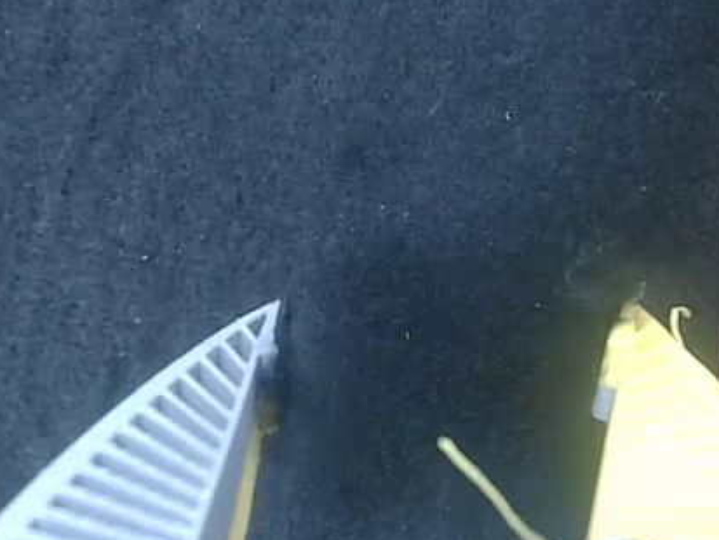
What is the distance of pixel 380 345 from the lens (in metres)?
0.151

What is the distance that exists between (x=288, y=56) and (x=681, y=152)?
7.8 cm

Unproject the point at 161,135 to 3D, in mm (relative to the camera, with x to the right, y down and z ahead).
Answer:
(-37, -25, 147)

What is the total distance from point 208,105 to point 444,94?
45 mm

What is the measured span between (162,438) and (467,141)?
0.083m

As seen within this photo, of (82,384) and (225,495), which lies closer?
(225,495)

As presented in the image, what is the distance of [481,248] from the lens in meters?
0.151

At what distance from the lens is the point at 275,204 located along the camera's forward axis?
0.149 metres

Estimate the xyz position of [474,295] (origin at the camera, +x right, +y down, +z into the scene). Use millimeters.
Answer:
(22, 5, 151)

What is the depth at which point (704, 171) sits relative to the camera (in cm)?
15.3

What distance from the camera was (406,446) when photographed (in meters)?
0.152

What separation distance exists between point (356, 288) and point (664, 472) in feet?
0.232

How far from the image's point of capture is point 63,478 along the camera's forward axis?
8.6cm

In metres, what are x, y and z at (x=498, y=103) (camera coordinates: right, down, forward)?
(0.027, -0.032, 0.150)

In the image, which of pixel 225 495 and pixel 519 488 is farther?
pixel 519 488

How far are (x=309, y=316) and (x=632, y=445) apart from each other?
0.069 meters

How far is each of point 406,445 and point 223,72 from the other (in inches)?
3.08

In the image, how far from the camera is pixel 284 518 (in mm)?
151

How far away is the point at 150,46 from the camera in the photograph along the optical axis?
147mm

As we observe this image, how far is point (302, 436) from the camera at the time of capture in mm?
151

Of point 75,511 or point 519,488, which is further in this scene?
point 519,488
